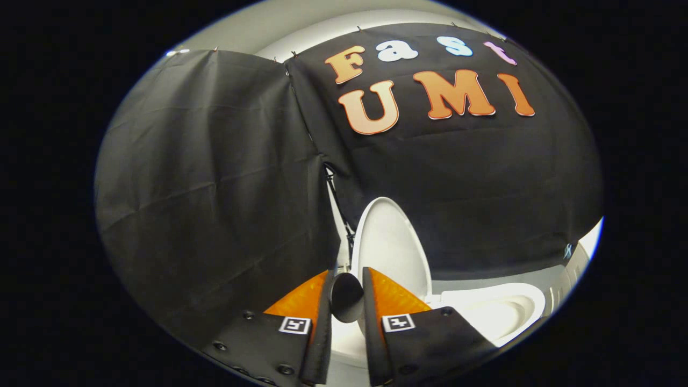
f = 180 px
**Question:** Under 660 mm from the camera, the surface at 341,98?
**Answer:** No

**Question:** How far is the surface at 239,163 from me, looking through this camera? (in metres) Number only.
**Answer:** 0.625

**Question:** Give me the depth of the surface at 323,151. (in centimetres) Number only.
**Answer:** 108.6

